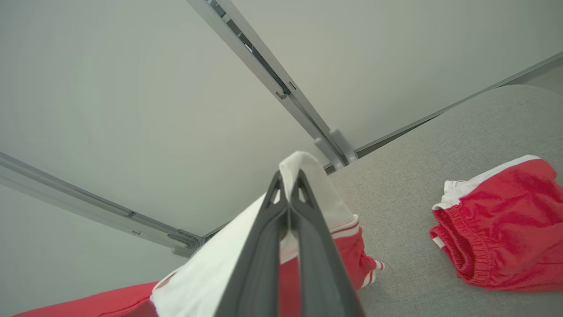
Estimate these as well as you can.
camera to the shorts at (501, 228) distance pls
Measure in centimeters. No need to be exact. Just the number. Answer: 27
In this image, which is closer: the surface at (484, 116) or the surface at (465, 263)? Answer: surface at (465, 263)
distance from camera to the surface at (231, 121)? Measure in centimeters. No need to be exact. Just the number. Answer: 81
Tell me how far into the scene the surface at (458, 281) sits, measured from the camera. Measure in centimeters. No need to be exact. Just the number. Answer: 30
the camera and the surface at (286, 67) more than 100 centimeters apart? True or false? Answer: false
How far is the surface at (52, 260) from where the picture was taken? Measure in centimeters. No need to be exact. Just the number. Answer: 77
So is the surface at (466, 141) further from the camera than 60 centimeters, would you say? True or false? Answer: false
